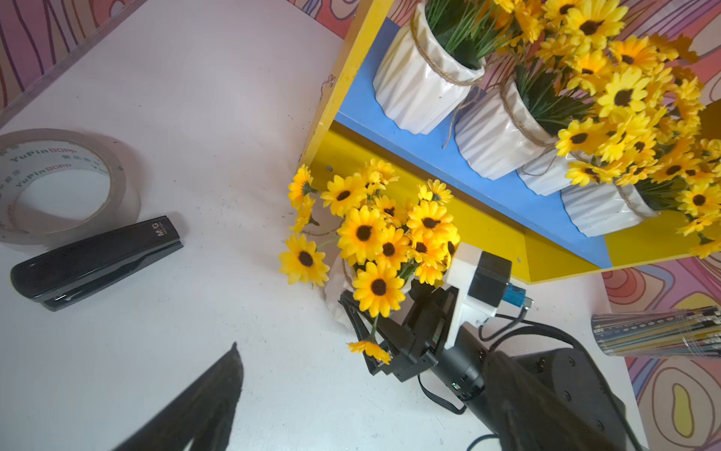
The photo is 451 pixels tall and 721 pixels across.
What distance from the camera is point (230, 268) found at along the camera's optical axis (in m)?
0.283

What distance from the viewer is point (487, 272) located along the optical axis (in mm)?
199

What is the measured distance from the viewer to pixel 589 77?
20.5 centimetres

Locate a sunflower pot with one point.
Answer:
[336, 279]

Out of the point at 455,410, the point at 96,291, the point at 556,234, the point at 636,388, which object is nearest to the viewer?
the point at 96,291

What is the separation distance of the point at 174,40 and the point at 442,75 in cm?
37.0

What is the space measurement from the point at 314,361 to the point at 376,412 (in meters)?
0.097

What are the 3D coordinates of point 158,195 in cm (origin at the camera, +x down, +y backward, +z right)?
(-2.7, -27.4, -22.2)

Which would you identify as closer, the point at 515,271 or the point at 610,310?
the point at 515,271

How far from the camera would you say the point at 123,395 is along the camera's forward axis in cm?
21.5

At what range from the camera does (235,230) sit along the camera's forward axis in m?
0.299

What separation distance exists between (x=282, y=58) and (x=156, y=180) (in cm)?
27.7

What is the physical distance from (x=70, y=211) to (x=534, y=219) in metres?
0.520

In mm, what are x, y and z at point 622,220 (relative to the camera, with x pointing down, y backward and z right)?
(-1, -357, 370)

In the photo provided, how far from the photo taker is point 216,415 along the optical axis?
0.263 ft

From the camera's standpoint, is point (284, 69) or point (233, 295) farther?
point (284, 69)

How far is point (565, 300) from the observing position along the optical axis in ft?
1.845

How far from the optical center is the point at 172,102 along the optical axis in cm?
31.6
